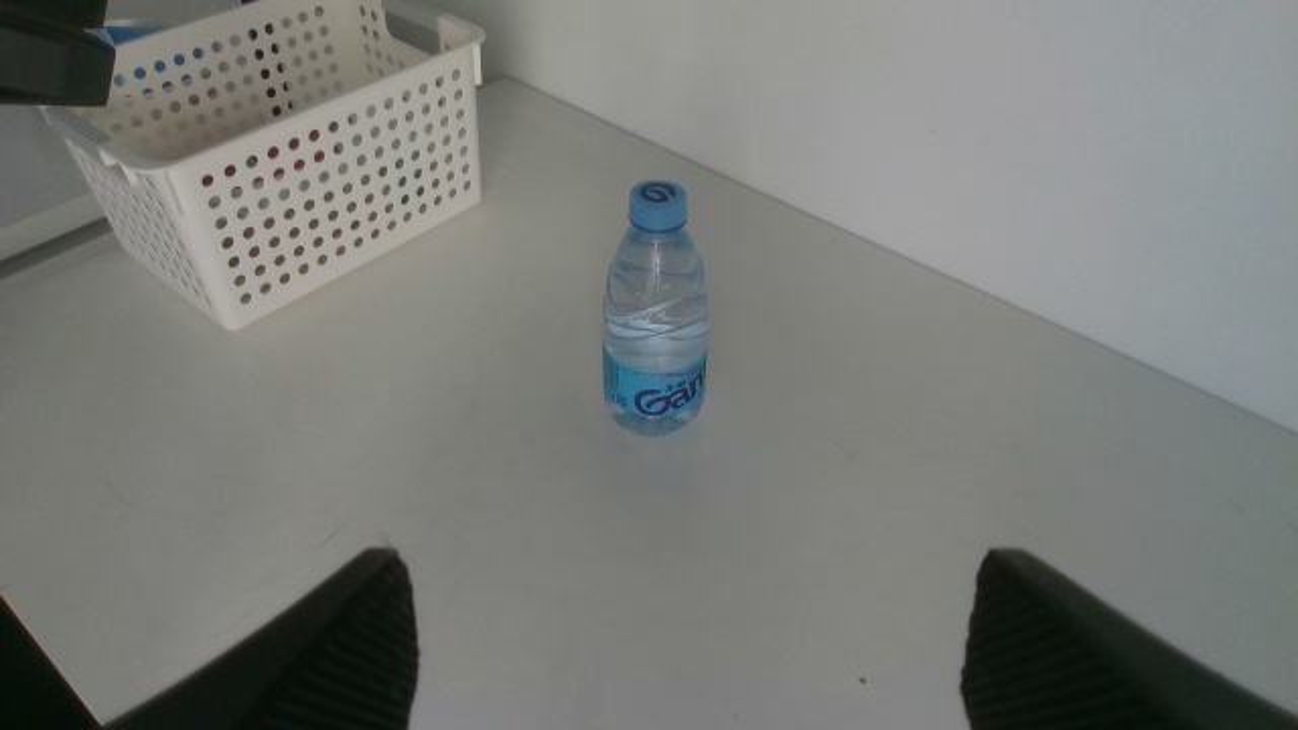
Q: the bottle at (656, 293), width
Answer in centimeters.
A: I'd estimate 6.0 centimeters.
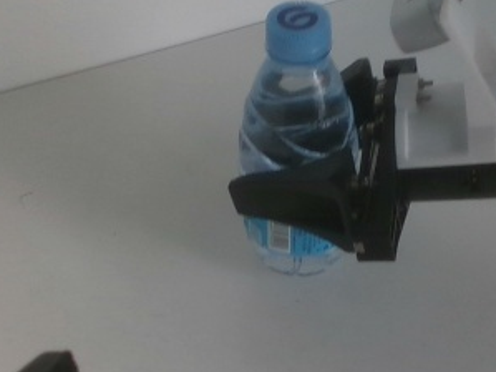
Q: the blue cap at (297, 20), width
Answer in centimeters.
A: I'd estimate 3.1 centimeters.
